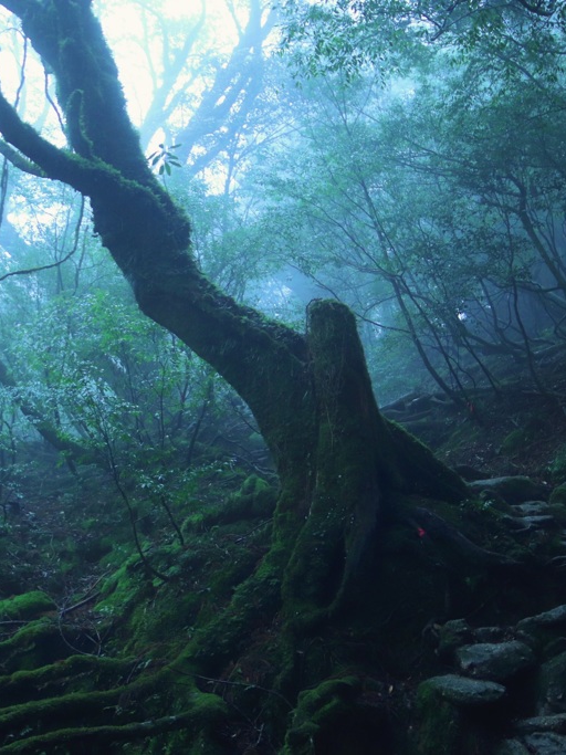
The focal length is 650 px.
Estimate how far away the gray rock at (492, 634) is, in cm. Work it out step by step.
Edge pixels: (472, 634), (509, 634)
Real span ≈ 25.9 cm
Apparent span = 509 - 472 = 37 px
Distance = focal length · real span / apparent span = 650 · 25.9 / 37 = 455.0 cm
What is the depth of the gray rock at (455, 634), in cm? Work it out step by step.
Edge pixels: (435, 635), (473, 635)
Real span ≈ 27.0 cm
Apparent span = 473 - 435 = 38 px
Distance = focal length · real span / apparent span = 650 · 27.0 / 38 = 461.8 cm
